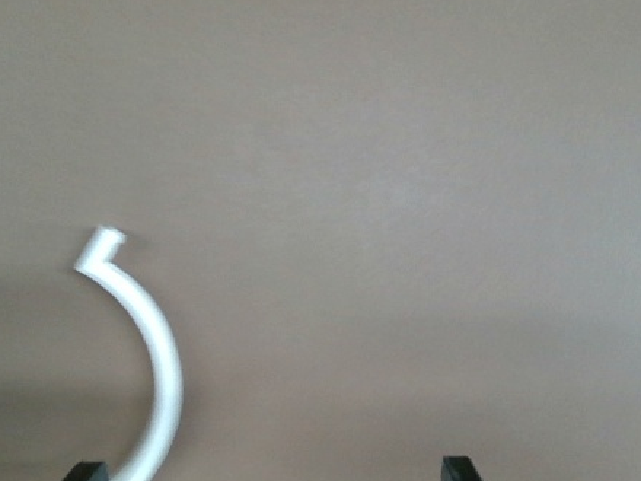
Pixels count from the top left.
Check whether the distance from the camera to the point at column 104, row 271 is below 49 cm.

Yes

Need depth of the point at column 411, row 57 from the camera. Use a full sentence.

The point at column 411, row 57 is at a depth of 35.6 cm.

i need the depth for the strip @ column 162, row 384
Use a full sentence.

The camera is separated from the strip @ column 162, row 384 by 30.2 cm.

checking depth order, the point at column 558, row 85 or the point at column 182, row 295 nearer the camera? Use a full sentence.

When the point at column 558, row 85 and the point at column 182, row 295 are compared by distance to the camera, the closer is the point at column 182, row 295.

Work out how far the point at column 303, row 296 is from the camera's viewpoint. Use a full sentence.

The camera's distance to the point at column 303, row 296 comes out to 34.0 cm.

